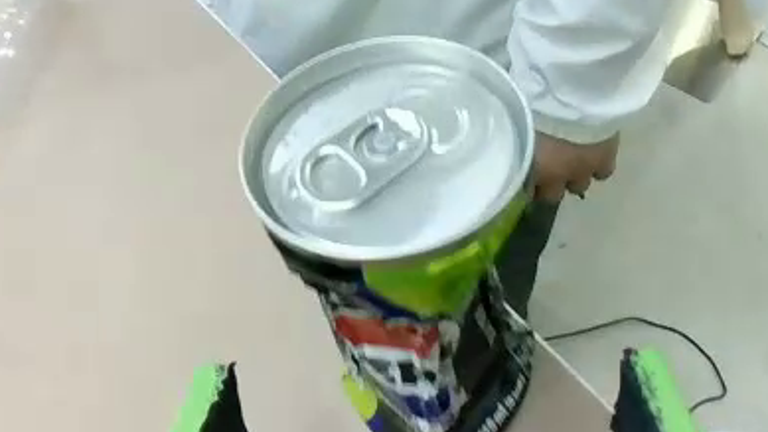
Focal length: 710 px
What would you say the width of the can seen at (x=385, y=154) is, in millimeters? Roughly 41 mm.
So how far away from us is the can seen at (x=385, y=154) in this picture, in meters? The camera is 0.119 m from the can seen at (x=385, y=154).
